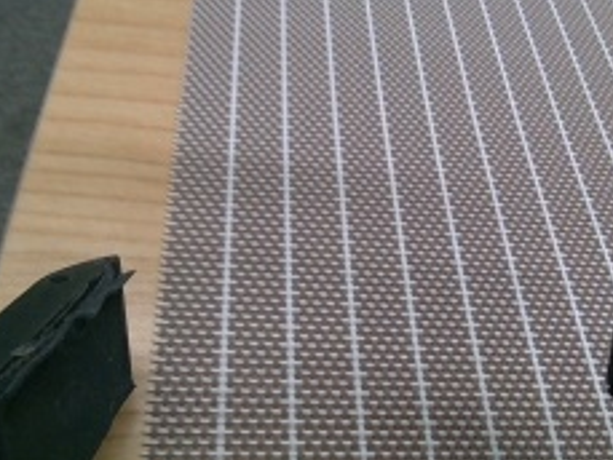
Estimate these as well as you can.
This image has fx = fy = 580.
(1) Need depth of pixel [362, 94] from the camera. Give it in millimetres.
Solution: 154 millimetres
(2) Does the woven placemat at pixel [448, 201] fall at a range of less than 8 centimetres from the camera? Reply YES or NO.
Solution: NO
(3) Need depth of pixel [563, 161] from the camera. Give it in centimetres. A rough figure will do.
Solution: 15 centimetres
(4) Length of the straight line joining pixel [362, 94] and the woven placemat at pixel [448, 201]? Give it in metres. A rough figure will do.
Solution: 0.04 metres
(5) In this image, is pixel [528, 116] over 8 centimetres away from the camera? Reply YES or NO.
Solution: YES
